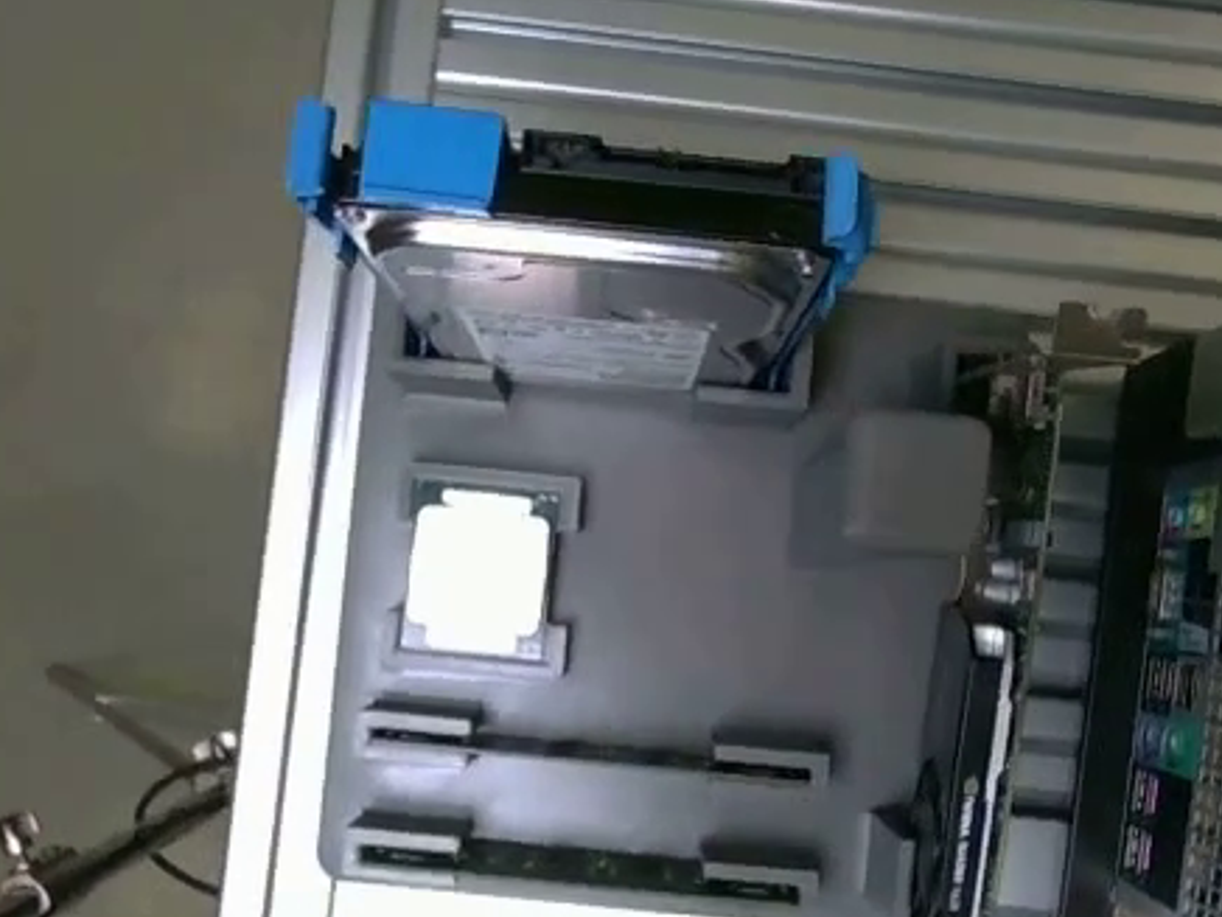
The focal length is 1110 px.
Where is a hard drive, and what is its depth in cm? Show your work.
Location: (550, 259)
Edges: (333, 225), (839, 290)
Apparent size = sqrt((839 - 333)**2 + (290 - 225)**2) = 510 px
True size ~ 10.8 cm
Depth = focal length * true size / apparent size = 1110 * 10.8 / 510 = 23.5 cm
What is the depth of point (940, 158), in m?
0.38
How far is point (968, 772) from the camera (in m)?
0.29
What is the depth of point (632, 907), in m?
0.36
